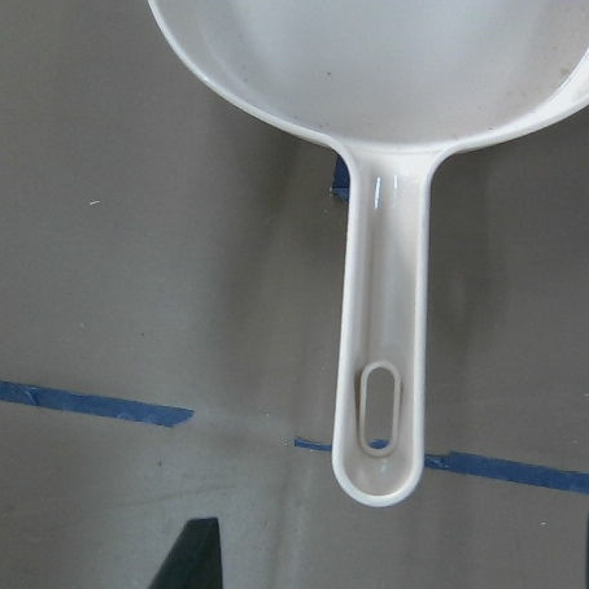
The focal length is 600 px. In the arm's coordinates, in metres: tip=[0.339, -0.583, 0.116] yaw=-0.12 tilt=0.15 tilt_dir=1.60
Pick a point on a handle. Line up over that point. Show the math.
Handle: at (387, 239)
Going straight down, the gripper lands at: (391, 476)
Error right in the picture ≈ 0.001 m
Error up in the picture ≈ 0.088 m
Picture right, in the arm's axes = (cos(yaw), sin(yaw)) = (cos(-0.12), sin(-0.12)) = (0.993, -0.120)
Picture up, in the arm's axes = (-sin(yaw), cos(yaw)) = (0.120, 0.993)
Move = error right * picture right + error up * picture up = 0.001 * (0.993, -0.120) + 0.088 * (0.120, 0.993) = (0.012, 0.087) m
Goal = tip + move = (0.339, -0.583) + (0.012, 0.087) = (0.351, -0.496) m
Distance to move = sqrt(0.012^2 + 0.087^2) = 0.088 m
Already lined up (within 0.02 m)? 0.088 >= 0.02, so no
